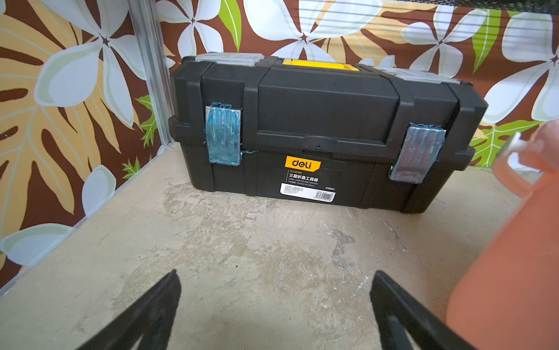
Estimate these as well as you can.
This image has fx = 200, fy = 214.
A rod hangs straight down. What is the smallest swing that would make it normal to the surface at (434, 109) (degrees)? 89 degrees.
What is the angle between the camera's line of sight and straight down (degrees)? 56 degrees.
